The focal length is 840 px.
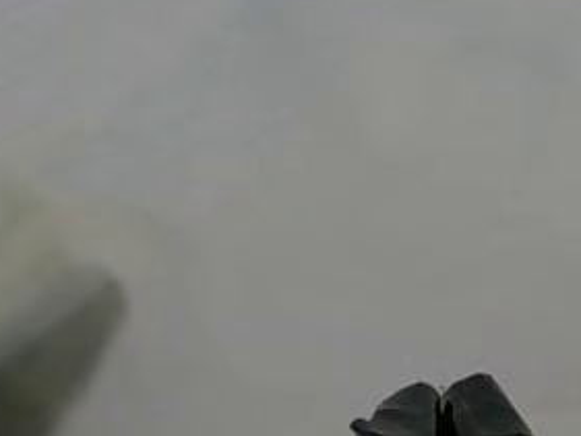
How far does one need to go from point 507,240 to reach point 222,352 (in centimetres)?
7.6

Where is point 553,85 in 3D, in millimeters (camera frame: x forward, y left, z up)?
(219, -68, 34)

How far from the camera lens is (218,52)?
28.2 centimetres

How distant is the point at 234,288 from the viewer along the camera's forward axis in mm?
221

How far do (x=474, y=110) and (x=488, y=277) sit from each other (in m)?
0.053

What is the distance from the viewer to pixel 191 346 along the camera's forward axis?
21.5cm

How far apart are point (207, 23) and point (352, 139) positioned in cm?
8.5

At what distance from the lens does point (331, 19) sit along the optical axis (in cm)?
26.9

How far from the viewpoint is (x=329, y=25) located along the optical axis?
26.8cm

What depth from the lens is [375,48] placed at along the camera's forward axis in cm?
25.3

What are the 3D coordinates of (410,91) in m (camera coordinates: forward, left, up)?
(0.238, -0.034, 0.035)

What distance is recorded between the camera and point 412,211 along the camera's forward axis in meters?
0.213

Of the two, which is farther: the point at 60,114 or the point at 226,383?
the point at 60,114

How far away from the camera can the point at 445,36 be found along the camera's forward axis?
245 millimetres

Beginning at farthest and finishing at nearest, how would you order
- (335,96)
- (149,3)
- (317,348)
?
1. (149,3)
2. (335,96)
3. (317,348)

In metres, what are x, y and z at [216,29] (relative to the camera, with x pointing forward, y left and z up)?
(0.289, 0.024, 0.062)

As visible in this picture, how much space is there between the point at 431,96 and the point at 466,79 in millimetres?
10

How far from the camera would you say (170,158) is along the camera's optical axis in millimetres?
260

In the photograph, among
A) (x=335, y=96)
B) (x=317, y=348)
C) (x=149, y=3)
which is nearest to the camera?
(x=317, y=348)

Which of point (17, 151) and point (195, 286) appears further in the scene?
point (17, 151)

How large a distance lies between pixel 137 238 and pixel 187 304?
3.1 cm

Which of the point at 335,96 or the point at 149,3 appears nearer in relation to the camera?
the point at 335,96

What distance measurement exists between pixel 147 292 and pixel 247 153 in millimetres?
50
